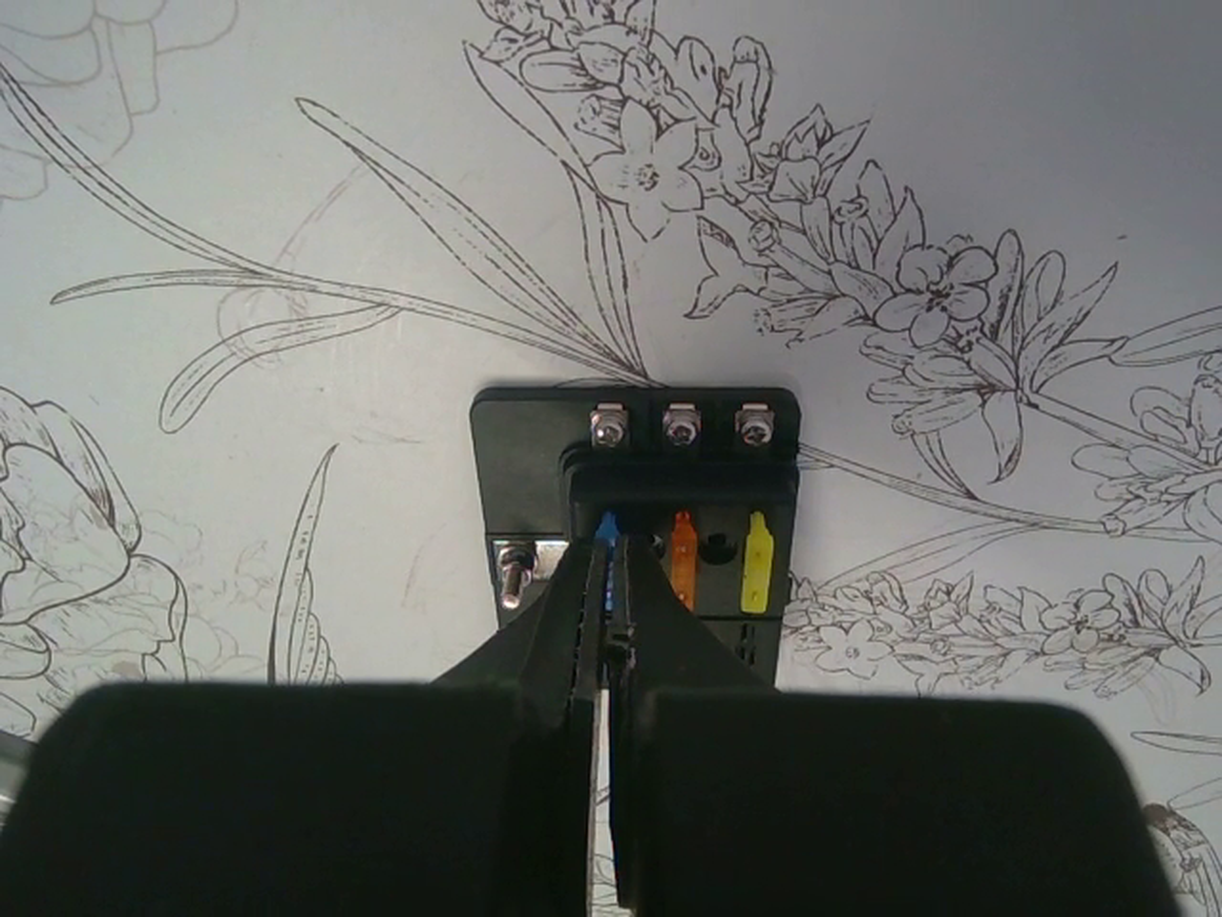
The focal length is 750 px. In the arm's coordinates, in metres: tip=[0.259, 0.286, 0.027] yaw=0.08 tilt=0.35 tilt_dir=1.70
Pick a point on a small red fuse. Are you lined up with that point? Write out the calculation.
Small red fuse: pixel (684, 533)
Where the gripper would land: (591, 515)
Offset right in the picture ≈ 0.020 m
Offset up in the picture ≈ -0.004 m
Picture right, in the arm's axes = (cos(yaw), sin(yaw)) = (cos(0.08), sin(0.08)) = (0.997, 0.080)
Picture up, in the arm's axes = (-sin(yaw), cos(yaw)) = (-0.080, 0.997)
Move = offset right · picture right + offset up · picture up = 0.020 · (0.997, 0.080) + (-0.004) · (-0.080, 0.997) = (0.020, -0.002) m
Goal = tip + move = (0.259, 0.286) + (0.020, -0.002) = (0.279, 0.284) m
Distance to move = √(0.020² + (-0.002)²) = 0.02010 m
Lined up (within 0.02 m)? 0.02010 ≥ 0.02, so no
